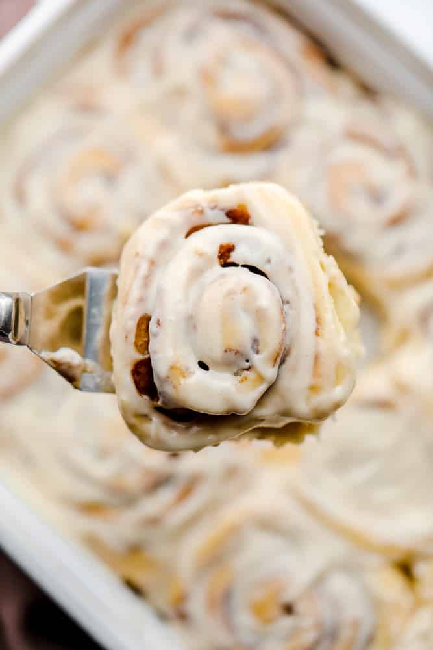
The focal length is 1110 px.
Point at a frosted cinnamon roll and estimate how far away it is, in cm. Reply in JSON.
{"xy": [229, 320], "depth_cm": 35.9}
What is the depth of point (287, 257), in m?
0.367
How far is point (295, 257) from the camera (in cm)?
36.6
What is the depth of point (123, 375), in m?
0.367
